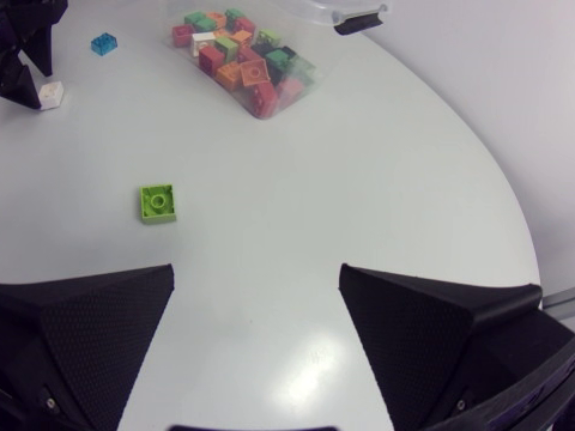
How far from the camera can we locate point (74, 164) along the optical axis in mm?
231

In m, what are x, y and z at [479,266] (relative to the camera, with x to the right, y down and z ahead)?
(0.321, 0.087, 0.364)

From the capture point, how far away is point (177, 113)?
0.964ft

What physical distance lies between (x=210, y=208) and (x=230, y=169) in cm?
5.2

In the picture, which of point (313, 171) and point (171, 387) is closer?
point (171, 387)

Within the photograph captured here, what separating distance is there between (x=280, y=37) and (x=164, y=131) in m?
0.167

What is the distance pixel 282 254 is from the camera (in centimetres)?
27.2

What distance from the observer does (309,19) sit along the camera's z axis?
167 mm

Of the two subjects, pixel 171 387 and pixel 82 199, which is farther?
pixel 82 199

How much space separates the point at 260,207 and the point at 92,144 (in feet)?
0.686

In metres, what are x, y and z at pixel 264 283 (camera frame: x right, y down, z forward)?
(-0.022, 0.065, 0.256)

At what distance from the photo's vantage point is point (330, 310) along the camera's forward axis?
266mm

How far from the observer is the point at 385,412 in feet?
0.786

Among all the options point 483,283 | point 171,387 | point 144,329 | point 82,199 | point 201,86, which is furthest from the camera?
point 483,283

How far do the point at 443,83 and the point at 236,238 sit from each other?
583 millimetres

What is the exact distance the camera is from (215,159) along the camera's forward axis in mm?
286

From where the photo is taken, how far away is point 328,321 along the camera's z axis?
262 mm

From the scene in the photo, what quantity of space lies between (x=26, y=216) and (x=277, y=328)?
0.293m

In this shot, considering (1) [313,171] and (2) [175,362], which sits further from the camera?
(1) [313,171]

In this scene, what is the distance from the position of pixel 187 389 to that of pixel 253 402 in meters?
0.062

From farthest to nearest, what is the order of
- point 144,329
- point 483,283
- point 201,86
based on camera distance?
point 483,283 → point 201,86 → point 144,329

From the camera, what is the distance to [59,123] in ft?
0.778

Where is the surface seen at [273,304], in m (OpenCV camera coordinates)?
(-0.012, 0.086, 0.251)
